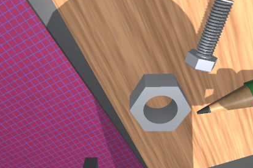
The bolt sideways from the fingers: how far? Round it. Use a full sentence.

The off-center distance of the bolt from the gripper centerline is 2 cm to the right.

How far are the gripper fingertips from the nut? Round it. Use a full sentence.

Measured from the fingertips, the nut is 5 cm away.

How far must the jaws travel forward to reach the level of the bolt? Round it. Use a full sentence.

Only counting the approach direction, the bolt is forward of the fingertip plane by 4 cm.

